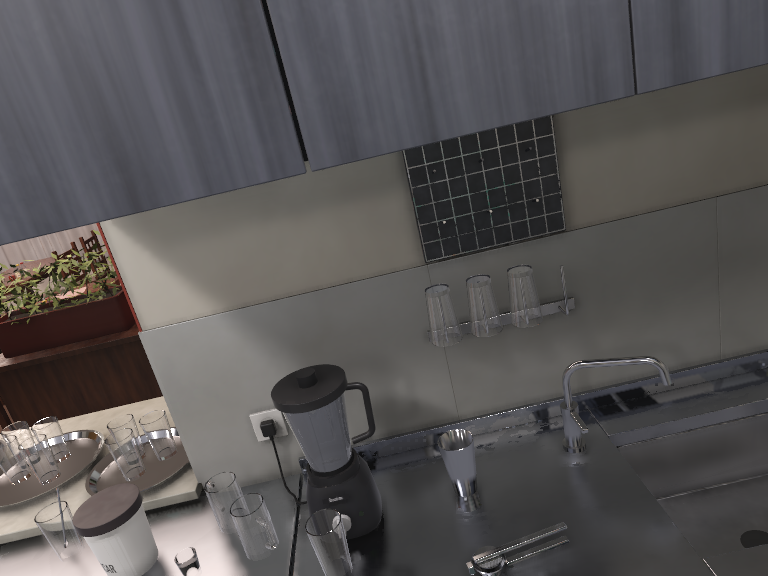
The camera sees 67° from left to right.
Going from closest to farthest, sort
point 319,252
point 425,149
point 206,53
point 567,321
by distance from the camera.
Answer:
point 206,53
point 425,149
point 319,252
point 567,321

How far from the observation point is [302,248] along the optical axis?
138.8cm

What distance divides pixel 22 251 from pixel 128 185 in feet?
25.77

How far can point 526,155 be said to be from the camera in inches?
52.29

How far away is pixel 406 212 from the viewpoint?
1.38 meters

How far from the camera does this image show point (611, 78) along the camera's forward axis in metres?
0.91

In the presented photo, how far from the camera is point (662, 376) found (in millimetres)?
1260

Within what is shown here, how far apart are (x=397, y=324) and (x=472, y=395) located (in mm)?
293

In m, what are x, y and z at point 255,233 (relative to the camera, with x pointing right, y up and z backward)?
(-0.305, 0.129, -1.368)

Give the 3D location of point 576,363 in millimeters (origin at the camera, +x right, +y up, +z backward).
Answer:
(447, -175, -1337)

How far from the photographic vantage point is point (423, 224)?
136.3 centimetres

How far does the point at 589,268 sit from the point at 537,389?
353 mm

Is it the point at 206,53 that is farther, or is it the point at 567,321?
the point at 567,321

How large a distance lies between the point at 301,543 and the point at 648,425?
0.90m

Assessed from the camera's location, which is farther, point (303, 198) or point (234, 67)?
point (303, 198)

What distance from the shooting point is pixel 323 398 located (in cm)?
119.6

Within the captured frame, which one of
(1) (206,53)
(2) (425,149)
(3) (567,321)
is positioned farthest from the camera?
(3) (567,321)

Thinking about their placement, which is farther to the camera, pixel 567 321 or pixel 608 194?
pixel 567 321

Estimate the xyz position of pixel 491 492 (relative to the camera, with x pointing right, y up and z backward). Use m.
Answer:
(0.251, -0.478, -1.346)

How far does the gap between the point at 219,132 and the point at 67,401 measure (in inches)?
102.19

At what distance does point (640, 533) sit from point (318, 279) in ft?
2.90

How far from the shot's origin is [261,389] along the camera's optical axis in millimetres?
1494

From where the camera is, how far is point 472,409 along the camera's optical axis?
61.24 inches
